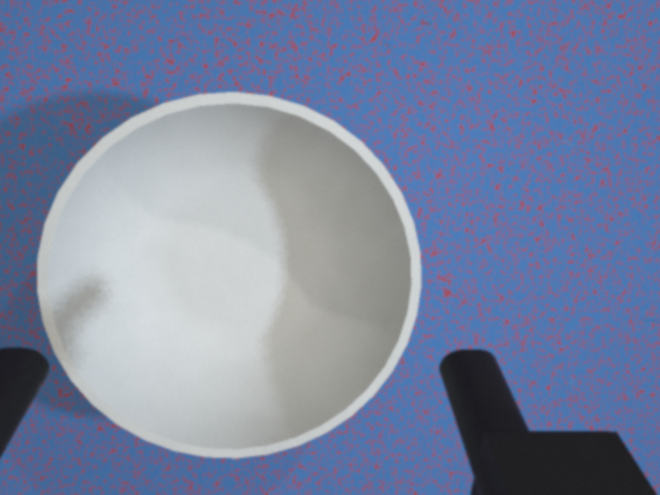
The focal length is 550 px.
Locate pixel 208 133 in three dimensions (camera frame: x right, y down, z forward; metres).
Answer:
(-0.037, -0.034, 0.163)

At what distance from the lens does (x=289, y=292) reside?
0.193 meters

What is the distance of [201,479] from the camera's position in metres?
0.210

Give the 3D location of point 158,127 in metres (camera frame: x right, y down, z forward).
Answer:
(-0.048, -0.034, 0.152)

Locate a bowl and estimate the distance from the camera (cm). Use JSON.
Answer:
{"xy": [229, 274], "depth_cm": 18.8}

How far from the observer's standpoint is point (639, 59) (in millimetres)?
194

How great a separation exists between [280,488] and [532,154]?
155mm

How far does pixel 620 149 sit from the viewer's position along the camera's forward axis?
7.92 inches

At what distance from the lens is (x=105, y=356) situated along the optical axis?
17.1cm

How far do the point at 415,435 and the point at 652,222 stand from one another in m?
0.119

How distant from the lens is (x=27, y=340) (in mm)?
188

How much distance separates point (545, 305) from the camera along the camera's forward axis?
21.2cm

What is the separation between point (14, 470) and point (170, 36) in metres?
0.162

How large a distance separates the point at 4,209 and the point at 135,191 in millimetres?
47

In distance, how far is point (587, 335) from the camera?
217 millimetres

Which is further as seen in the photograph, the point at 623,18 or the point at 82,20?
the point at 623,18
